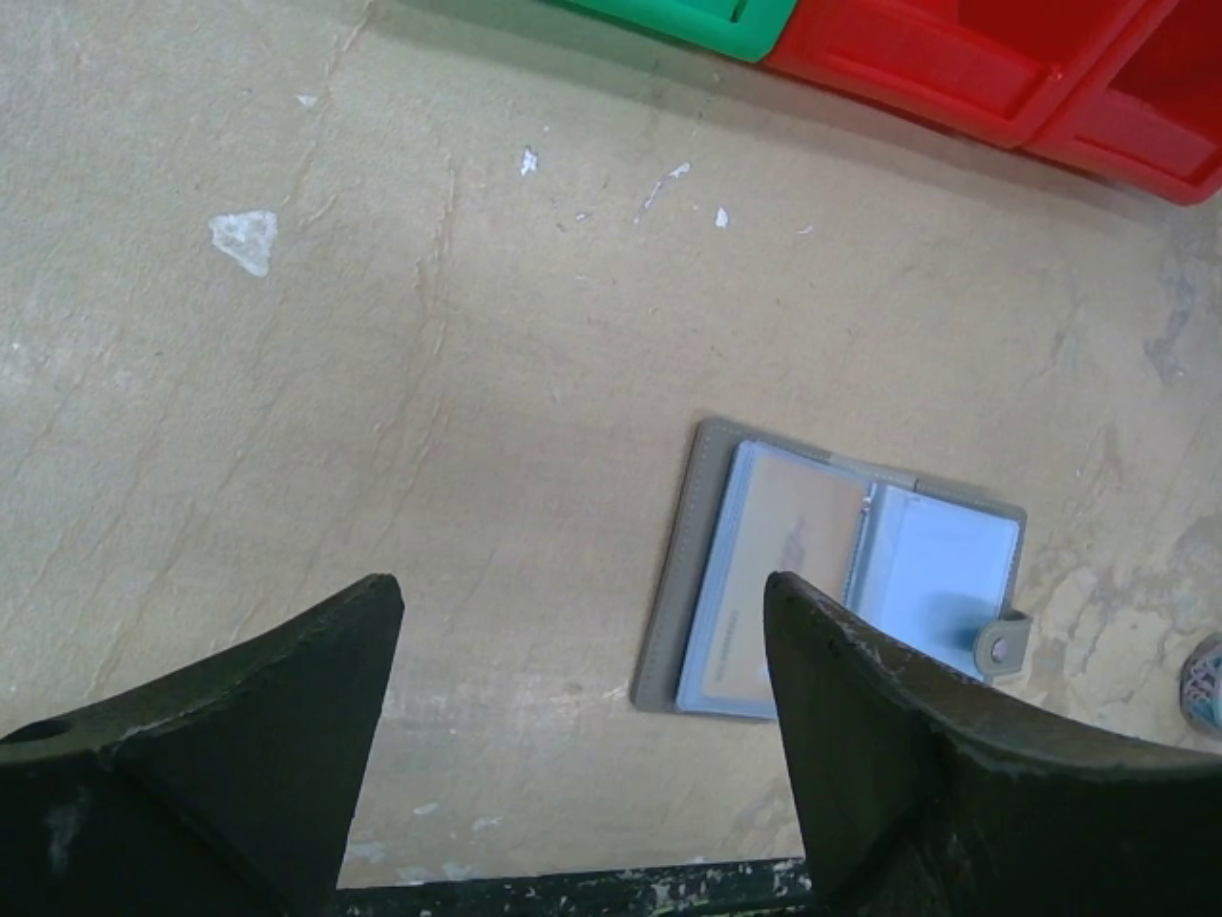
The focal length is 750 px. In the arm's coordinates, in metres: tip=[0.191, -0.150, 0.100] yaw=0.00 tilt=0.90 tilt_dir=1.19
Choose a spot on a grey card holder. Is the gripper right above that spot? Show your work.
Grey card holder: at (999, 648)
Where the gripper would land: (469, 541)
Gap right in the image ≈ 0.197 m
Gap up in the image ≈ -0.048 m
Image right, in the arm's axes = (cos(yaw), sin(yaw)) = (cos(0.00), sin(0.00)) = (1.000, 0.000)
Image up, in the arm's axes = (-sin(yaw), cos(yaw)) = (0.000, 1.000)
Move = gap right × image right + gap up × image up = 0.197 × (1.000, 0.000) + (-0.048) × (0.000, 1.000) = (0.197, -0.048) m
Goal = tip + move = (0.191, -0.150) + (0.197, -0.048) = (0.388, -0.198) m
Distance to move = √(0.197² + (-0.048)²) = 0.203 m
Lined up (within 0.02 m)? 0.203 ≥ 0.02, so no
